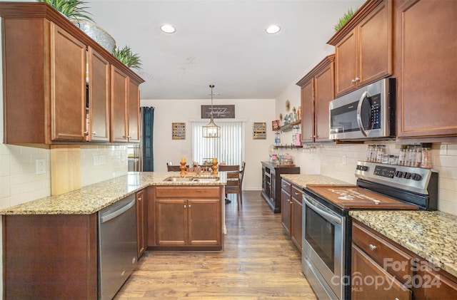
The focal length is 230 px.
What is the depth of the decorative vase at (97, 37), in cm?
204.9
